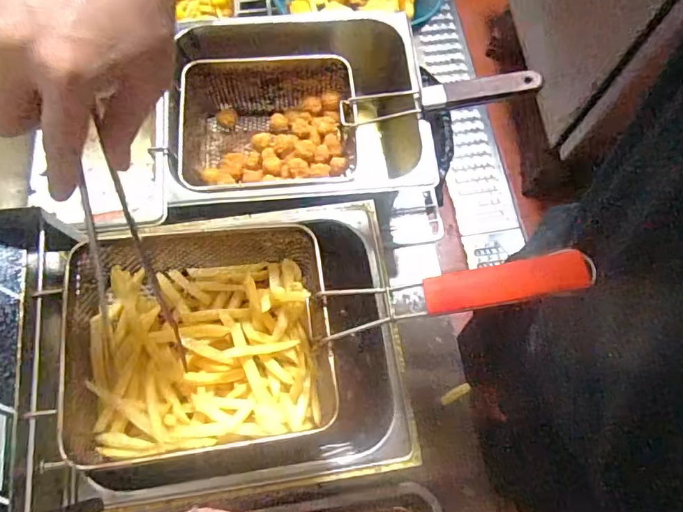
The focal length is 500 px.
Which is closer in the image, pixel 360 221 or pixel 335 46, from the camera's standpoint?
pixel 360 221

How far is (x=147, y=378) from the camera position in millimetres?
463

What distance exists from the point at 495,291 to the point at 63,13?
0.344 metres

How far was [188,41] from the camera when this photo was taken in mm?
641

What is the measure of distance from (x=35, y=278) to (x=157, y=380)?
5.52 inches

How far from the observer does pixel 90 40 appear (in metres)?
0.248

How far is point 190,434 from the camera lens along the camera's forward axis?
451 mm

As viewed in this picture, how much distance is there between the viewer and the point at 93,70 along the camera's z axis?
25.5 centimetres

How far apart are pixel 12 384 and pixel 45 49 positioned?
0.966 ft

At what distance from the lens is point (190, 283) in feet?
1.709

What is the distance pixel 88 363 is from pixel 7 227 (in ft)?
0.458

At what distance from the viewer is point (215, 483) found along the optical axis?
46.9 cm

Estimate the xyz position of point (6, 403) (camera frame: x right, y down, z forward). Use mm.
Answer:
(-270, 119, 403)

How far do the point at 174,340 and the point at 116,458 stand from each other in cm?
11.3

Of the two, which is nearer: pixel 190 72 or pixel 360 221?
pixel 360 221

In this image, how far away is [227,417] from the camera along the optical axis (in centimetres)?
47.2

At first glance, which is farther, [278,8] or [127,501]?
[278,8]

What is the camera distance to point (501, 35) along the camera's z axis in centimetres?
173.4

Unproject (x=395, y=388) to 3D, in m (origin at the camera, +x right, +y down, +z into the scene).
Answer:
(0.055, 0.133, 0.504)

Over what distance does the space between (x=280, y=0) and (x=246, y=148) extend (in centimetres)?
32.4

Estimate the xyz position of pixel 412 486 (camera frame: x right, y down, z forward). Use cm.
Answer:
(8.5, 27.4, 59.9)

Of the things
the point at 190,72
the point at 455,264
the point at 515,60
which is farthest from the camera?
the point at 515,60

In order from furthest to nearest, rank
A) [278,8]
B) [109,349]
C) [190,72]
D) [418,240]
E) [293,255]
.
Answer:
[278,8] → [418,240] → [190,72] → [293,255] → [109,349]
